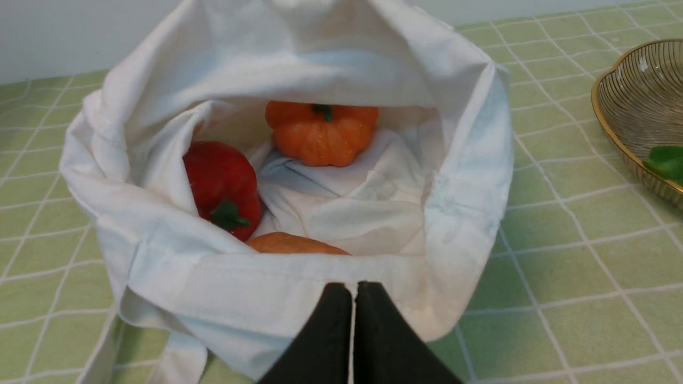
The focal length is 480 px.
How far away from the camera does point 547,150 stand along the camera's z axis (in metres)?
0.37

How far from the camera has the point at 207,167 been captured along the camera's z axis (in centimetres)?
28.3

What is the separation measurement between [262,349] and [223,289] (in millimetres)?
30

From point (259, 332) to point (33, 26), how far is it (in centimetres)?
46.3

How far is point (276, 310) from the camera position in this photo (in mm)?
194

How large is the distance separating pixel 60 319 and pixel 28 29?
350 mm

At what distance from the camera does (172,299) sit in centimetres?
20.9

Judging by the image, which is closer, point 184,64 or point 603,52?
point 184,64

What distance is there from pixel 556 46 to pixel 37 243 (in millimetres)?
489

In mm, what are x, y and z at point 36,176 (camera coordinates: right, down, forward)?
(-248, -17, 390)

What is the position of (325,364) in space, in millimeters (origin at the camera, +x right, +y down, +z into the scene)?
(-3, 27, 79)

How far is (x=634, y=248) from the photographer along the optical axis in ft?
0.96

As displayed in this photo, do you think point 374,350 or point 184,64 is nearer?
point 374,350

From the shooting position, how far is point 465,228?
19.6 centimetres

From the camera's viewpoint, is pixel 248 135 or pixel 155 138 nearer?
pixel 155 138

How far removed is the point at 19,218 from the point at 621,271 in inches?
15.94

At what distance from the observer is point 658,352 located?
0.24m

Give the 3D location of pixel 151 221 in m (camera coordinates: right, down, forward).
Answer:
(-0.084, 0.010, 0.213)

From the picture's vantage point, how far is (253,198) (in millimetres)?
311

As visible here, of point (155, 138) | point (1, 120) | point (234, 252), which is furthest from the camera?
point (1, 120)

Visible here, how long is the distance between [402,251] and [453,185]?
0.11m

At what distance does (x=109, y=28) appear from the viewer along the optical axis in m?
0.50

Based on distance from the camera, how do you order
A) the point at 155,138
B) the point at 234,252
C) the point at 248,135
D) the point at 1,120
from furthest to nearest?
the point at 1,120, the point at 248,135, the point at 155,138, the point at 234,252
